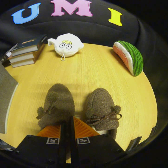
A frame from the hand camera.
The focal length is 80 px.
Along the optical axis, the round wooden table at (94, 70) is offset behind point (76, 127) by 23.8cm.
Of point (118, 68) and point (45, 137), the one nearer the lens is point (45, 137).
Between point (7, 92) and point (117, 80), the lens is nearest to point (7, 92).
